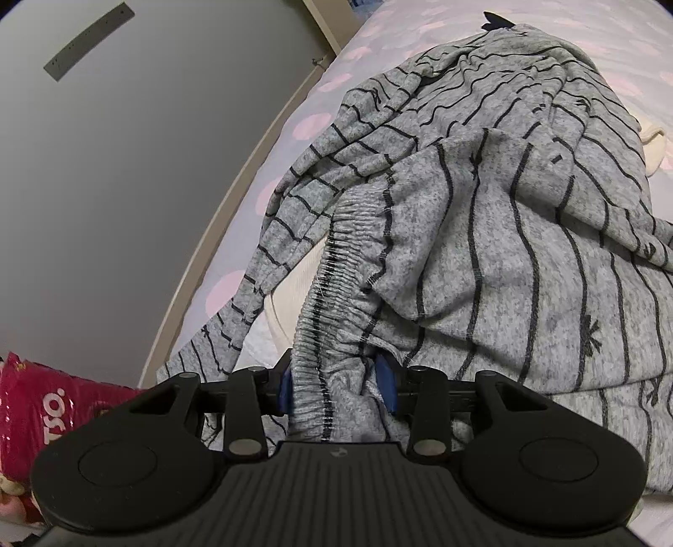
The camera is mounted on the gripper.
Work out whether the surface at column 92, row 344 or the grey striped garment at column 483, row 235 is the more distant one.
surface at column 92, row 344
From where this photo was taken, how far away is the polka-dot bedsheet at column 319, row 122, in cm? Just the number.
46.2
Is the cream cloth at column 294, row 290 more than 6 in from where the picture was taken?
Yes
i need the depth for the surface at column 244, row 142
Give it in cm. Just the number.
137.9
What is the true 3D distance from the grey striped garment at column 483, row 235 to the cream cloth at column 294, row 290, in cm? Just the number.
13.7
